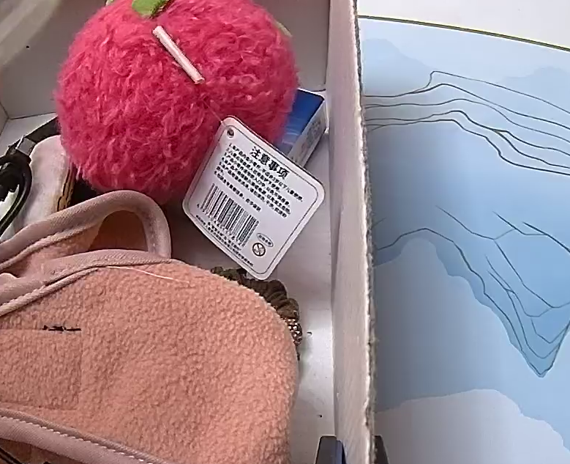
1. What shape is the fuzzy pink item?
It is round, like a ball.
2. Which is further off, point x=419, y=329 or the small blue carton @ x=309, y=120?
small blue carton @ x=309, y=120
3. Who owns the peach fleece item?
The photo doesn't show who owns it, so I can't tell.
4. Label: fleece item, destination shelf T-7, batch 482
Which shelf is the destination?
Shelf T-7
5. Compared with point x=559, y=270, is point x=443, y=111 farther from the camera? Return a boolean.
true
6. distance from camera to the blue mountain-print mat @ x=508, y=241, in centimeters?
21.8
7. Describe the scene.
A white box holds a fuzzy pink ball with a printed tag, a peach fleece item and a few other things partly hidden. To the right of the box is a light blue surface printed with wavy, mountain-like lines.
